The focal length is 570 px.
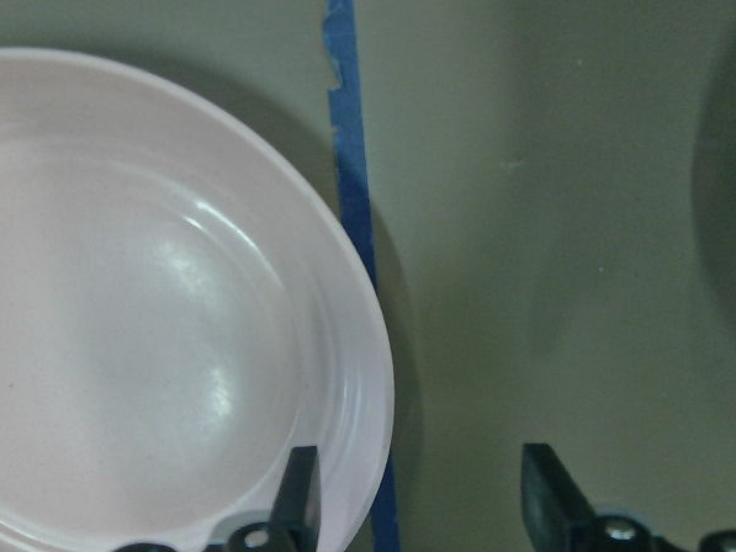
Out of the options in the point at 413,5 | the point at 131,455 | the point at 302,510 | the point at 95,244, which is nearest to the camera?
the point at 302,510

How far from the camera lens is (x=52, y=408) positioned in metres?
0.20

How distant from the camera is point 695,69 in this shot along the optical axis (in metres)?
0.17

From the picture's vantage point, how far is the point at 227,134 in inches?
6.80

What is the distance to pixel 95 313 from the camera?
195 millimetres

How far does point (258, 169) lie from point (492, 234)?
0.254 feet

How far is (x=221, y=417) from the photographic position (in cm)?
20.5

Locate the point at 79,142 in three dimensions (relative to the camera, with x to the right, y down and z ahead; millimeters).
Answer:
(-91, -42, 180)

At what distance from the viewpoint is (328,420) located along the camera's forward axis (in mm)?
204

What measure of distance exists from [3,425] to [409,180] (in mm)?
170

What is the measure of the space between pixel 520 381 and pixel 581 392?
2.2 cm

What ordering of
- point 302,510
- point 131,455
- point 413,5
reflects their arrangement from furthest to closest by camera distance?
point 131,455 → point 413,5 → point 302,510

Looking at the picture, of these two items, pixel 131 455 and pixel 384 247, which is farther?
pixel 131 455

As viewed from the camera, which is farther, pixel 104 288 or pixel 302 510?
pixel 104 288

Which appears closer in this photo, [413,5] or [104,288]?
[413,5]

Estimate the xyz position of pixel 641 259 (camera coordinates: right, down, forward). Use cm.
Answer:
(9.0, -0.6, 18.7)

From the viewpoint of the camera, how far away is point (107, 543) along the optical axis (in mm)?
218

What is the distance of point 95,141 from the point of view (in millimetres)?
180

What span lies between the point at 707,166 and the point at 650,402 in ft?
0.27

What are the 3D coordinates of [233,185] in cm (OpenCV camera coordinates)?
(-4.3, -2.9, 18.1)

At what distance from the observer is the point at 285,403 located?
0.20 m

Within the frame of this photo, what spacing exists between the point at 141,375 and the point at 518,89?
157mm

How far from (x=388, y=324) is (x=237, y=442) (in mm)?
71
